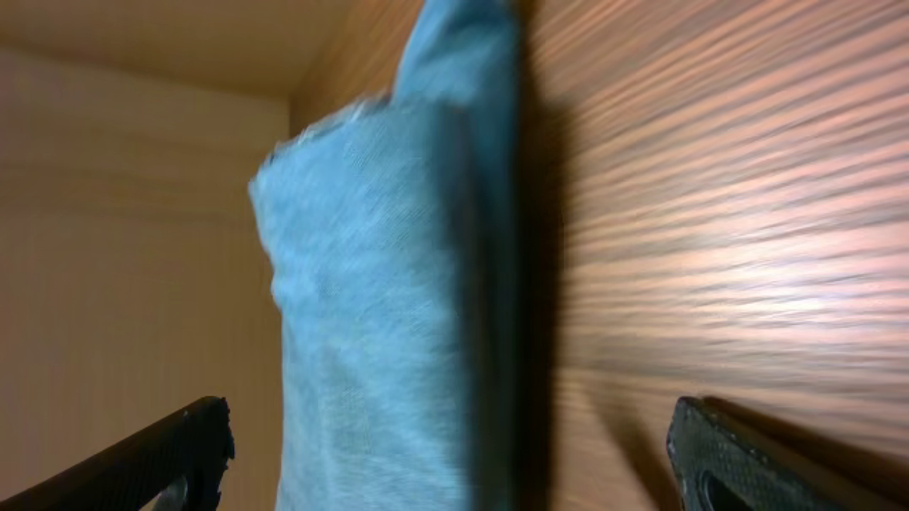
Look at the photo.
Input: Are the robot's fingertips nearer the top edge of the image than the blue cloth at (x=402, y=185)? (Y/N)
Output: N.
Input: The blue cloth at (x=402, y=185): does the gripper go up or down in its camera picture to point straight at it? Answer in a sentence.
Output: Move the hand up.
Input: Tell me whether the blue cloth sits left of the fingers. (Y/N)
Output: Y
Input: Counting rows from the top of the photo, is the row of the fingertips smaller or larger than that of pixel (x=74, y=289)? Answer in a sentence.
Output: The row number is larger for the fingertips.
